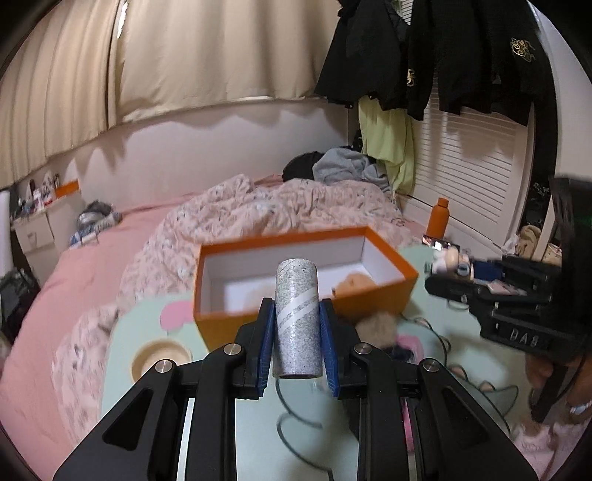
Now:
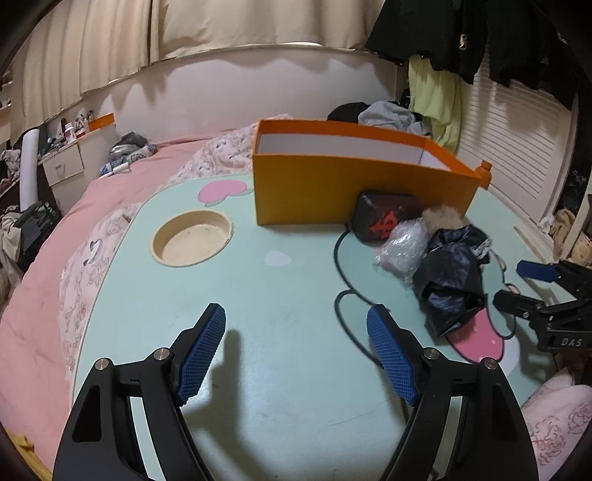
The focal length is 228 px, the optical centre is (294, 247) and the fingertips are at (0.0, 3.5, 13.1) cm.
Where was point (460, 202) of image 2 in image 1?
[396, 303]
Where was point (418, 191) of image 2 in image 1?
[351, 310]
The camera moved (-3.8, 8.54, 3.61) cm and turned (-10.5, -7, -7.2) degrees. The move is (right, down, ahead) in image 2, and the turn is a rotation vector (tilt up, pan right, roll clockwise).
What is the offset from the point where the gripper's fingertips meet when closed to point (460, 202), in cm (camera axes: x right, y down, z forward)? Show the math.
Same point in image 1: (396, 303)
Lens distortion: too large to triangulate
Estimated depth ≈ 19.8 cm
Right of the camera ≈ 18.3 cm
Down from the camera ≈ -5.0 cm
Offset = (right, down, depth) - fingertips = (18.3, -5.0, 19.8) - (0.0, 3.5, 13.1) = (18.3, -8.5, 6.7) cm
Is that point where the fingertips would close? no
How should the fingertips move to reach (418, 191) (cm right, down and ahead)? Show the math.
Same point in image 1: (351, 310)
Lens distortion: too large to triangulate
Estimated depth ≈ 18.6 cm
Right of the camera ≈ 11.7 cm
Down from the camera ≈ -5.3 cm
Offset = (right, down, depth) - fingertips = (11.7, -5.3, 18.6) - (0.0, 3.5, 13.1) = (11.7, -8.8, 5.5) cm
Is that point where the fingertips would close? no
